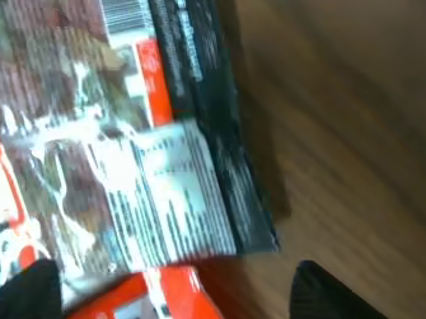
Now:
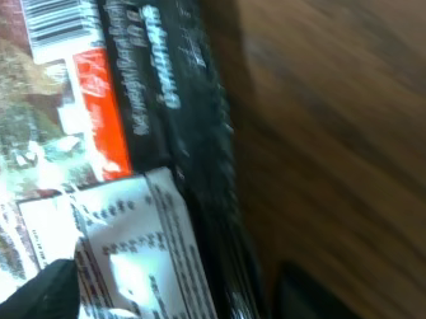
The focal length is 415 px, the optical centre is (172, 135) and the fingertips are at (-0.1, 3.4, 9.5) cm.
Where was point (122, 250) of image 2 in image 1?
[166, 172]
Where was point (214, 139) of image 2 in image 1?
[225, 98]
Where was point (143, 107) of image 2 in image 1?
[180, 77]
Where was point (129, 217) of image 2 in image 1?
[170, 151]
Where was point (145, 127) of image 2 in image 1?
[182, 91]
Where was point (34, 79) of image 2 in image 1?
[109, 58]
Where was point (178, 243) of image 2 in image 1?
[202, 167]
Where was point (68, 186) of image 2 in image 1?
[129, 131]
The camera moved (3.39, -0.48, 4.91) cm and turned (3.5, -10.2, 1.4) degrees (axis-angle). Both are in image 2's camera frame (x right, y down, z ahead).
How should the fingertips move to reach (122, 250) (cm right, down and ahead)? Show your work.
In image 1: (166, 172)
Lens distortion: small
With the camera's turn undone = (166, 172) rotated by (-3.5, 10.2, -1.4) degrees = (242, 198)
Disparity in x = 242 - 122 = 120 px
Pixels from centre = 242 - 172 = 70 px
Depth = (focal length * move right - pixels from centre * move ahead) / disparity = (415 * 3.39 - 70 * 4.91) / 120 = (1406.85 - 343.7) / 120 = 1063.15 / 120 = 8.9 cm
Right of the camera = (x - centre x) * depth / focal length = (122 - 172) * 8.9 / 415 = -1.1 cm
Down from the camera = (y - centre y) * depth / focal length = (250 - 135) * 8.9 / 415 = 2.5 cm
From the fingertips = (right, down, depth) - fingertips = (-1.1, 2.5, 8.9) - (-0.1, 3.4, 9.5) = (-1.0, -0.9, -0.6) cm
Between the fingers? maybe
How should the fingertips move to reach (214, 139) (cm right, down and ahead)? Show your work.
In image 1: (225, 98)
Lens distortion: small
With the camera's turn undone = (225, 98) rotated by (-3.5, 10.2, -1.4) degrees = (302, 120)
Disparity in x = 302 - 214 = 88 px
Pixels from centre = 302 - 172 = 130 px
Depth = (focal length * move right - pixels from centre * move ahead) / disparity = (415 * 3.39 - 130 * 4.91) / 88 = (1406.85 - 638.3) / 88 = 768.55 / 88 = 8.7 cm
Right of the camera = (x - centre x) * depth / focal length = (214 - 172) * 8.7 / 415 = 0.9 cm
Down from the camera = (y - centre y) * depth / focal length = (139 - 135) * 8.7 / 415 = 0.1 cm
From the fingertips = (right, down, depth) - fingertips = (0.9, 0.1, 8.7) - (-0.1, 3.4, 9.5) = (1.0, -3.3, -0.8) cm
Between the fingers? no
